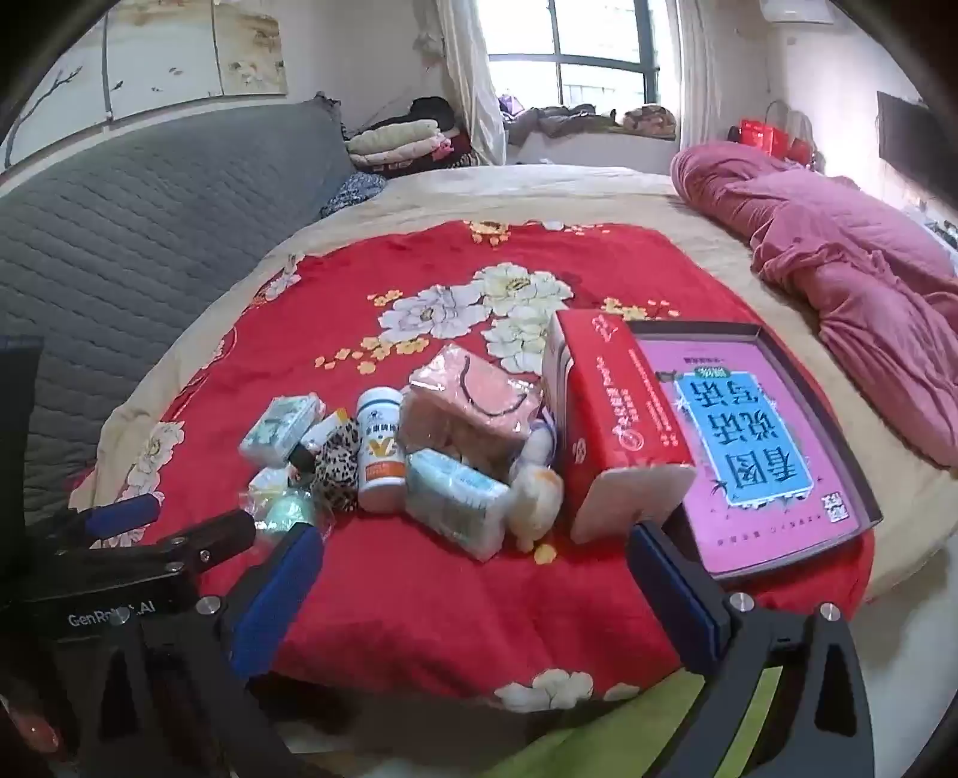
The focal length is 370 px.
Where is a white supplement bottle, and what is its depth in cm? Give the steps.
Pixel: (381, 463)
Edge pixels: (359, 450), (402, 449)
Size in the image = sqrt((402 - 359)**2 + (450 - 449)**2) = 43 px
Actual size ~ 3.5 cm
Distance from the camera = focal length * actual size / size in the image = 370 * 3.5 / 43 = 30.1 cm
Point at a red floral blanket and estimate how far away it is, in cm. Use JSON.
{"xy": [557, 628], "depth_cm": 20.9}
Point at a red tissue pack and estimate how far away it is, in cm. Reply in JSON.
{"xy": [627, 465], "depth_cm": 19.6}
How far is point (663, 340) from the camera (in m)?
0.398
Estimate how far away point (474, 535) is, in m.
0.230
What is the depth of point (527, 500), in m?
0.222
